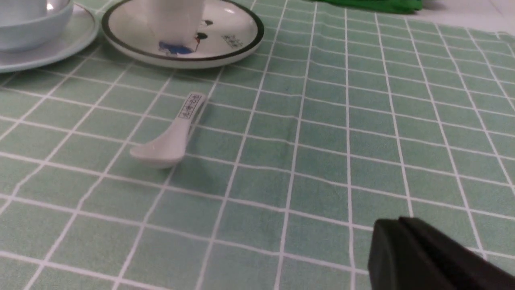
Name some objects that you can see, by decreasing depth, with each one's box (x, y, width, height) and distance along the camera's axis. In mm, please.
white plate: [102, 0, 162, 69]; 475 mm
white plate: [0, 4, 99, 69]; 421 mm
white cup: [142, 0, 64, 46]; 405 mm
white bowl: [0, 0, 74, 52]; 352 mm
white spoon: [130, 92, 76, 77]; 293 mm

